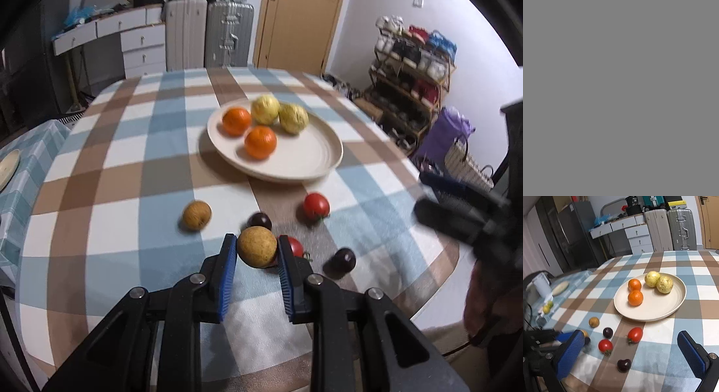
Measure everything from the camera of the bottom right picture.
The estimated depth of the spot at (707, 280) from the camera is 0.286 metres.
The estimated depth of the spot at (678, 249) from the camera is 1.396 metres.
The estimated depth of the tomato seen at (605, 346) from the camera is 0.205 metres.
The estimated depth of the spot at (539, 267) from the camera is 2.613 metres.
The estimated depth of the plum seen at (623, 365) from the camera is 0.166 metres.
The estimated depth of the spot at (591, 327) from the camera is 0.297 metres.
